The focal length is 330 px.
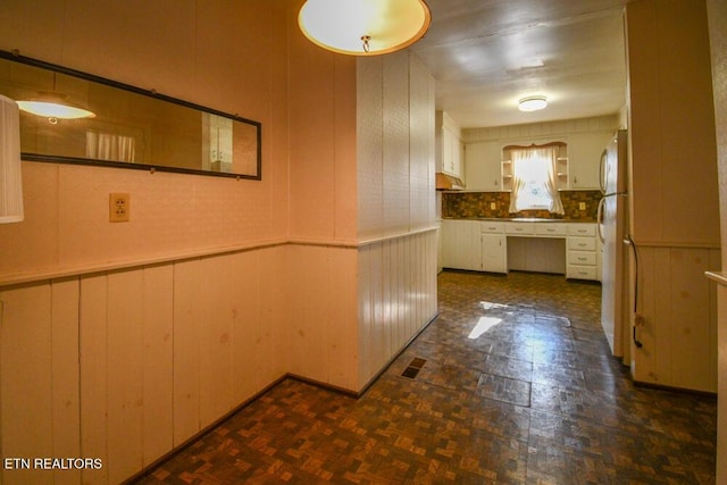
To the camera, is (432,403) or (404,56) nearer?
(432,403)

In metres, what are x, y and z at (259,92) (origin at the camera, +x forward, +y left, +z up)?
(1.99, 0.63, 0.91)

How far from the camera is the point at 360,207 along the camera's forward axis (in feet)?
6.71

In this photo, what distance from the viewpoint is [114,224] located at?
4.34ft

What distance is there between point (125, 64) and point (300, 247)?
1.28 meters

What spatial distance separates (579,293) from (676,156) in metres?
2.87

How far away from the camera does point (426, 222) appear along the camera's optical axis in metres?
3.27

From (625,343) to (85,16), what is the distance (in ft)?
11.9

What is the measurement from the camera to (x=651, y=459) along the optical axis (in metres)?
1.53

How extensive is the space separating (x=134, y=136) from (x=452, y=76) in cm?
310

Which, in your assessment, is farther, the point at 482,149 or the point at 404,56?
the point at 482,149

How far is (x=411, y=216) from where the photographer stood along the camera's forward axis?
2.88 meters

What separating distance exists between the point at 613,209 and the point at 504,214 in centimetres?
367

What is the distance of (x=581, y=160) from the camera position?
209 inches

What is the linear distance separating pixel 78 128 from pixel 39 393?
0.95 m

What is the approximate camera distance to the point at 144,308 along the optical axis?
4.71 feet

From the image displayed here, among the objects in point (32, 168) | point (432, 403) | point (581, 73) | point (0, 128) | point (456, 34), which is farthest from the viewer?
point (581, 73)

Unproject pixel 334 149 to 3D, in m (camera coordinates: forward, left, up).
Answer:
(2.05, 0.18, 0.58)

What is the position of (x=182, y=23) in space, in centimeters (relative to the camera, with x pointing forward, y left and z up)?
(154, 85, 103)

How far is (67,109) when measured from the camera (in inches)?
46.3

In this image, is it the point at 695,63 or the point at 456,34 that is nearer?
the point at 695,63

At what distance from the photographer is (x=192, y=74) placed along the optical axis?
5.26ft

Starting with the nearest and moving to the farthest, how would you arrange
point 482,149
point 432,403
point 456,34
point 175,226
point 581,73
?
point 175,226, point 432,403, point 456,34, point 581,73, point 482,149
